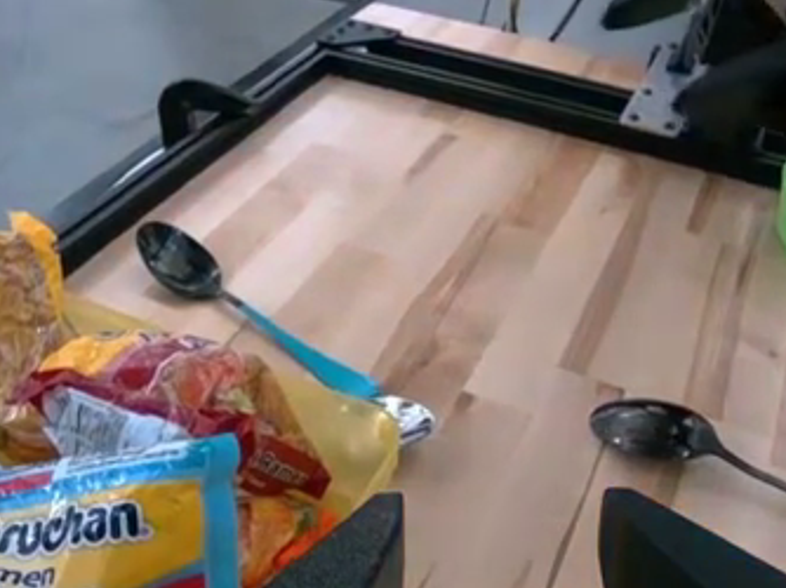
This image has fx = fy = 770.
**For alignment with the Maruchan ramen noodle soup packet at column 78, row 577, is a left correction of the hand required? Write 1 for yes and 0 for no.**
1

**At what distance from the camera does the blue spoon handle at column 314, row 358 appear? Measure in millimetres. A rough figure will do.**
Roughly 455mm.

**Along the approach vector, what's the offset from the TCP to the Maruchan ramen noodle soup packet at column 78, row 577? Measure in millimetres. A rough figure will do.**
Still 111mm.

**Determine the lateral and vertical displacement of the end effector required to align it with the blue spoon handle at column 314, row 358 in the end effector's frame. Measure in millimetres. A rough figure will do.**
Move the gripper 82mm left and 83mm down.

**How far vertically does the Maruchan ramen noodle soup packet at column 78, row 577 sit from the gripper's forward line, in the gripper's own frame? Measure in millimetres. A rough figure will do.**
Roughly 85mm down.

